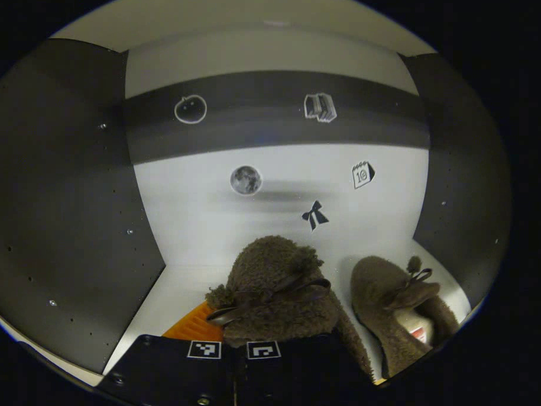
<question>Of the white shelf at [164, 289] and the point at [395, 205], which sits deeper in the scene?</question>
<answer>The point at [395, 205].</answer>
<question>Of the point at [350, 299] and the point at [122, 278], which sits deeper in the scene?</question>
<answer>The point at [350, 299].</answer>
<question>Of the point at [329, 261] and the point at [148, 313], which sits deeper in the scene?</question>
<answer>The point at [329, 261].</answer>
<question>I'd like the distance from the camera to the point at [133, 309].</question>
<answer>Around 6.4 inches.</answer>
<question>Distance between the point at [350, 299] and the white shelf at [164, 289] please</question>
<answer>Around 11.0 inches.</answer>
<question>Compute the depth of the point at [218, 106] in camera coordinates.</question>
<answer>Around 7.9 inches.</answer>
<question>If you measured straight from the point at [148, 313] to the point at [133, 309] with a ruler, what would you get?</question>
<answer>Around 0.9 inches.</answer>
